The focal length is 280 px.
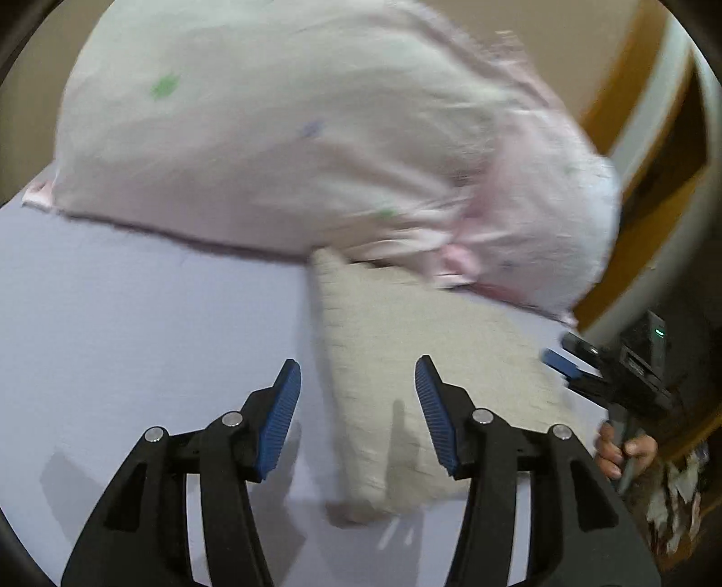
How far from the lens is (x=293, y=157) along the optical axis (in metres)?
0.21

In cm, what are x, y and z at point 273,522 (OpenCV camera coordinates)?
(-4.9, 13.3, 11.1)

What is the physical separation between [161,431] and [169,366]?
0.11 metres

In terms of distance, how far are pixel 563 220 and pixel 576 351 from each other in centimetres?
24.4

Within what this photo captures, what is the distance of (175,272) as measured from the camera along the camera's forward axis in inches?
8.14

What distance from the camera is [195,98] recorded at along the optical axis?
156mm

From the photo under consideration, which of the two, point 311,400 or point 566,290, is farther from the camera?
point 566,290

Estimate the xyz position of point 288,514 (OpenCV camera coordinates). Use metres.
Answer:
(-0.041, 0.131, 0.119)

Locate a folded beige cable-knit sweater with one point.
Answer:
(406, 361)

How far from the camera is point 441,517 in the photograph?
150 mm

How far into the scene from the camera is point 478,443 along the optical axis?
66 mm

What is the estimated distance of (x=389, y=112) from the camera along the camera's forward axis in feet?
0.71

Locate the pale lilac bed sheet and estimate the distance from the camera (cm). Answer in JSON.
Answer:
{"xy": [133, 316], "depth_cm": 16.0}

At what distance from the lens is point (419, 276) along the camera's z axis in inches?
12.83

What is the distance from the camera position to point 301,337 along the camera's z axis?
224mm

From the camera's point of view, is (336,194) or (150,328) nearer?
(150,328)

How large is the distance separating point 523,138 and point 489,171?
81 mm

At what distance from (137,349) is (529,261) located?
507mm

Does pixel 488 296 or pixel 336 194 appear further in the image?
pixel 488 296
